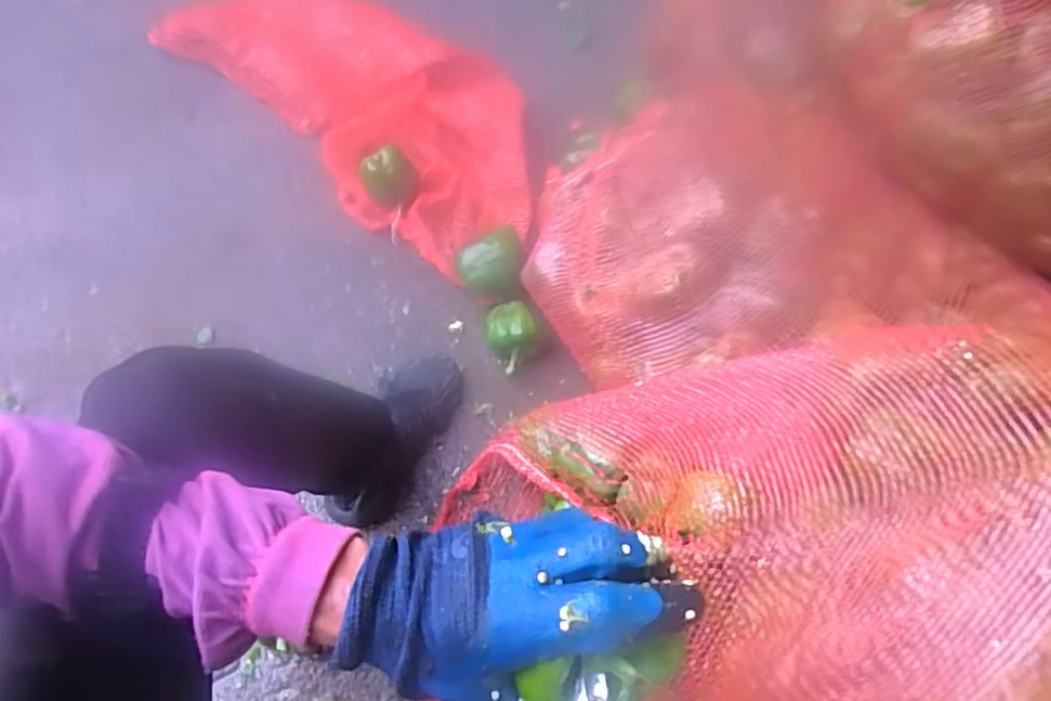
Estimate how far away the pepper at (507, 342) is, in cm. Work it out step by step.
Edges: (511, 300), (511, 375)
Physical size ≈ 9.8 cm
Size in the image = 375 − 300 = 75 px
Focal length ≈ 690 px
Distance from the camera = focal length × physical size / size in the image = 690 × 9.8 / 75 = 90.2 cm
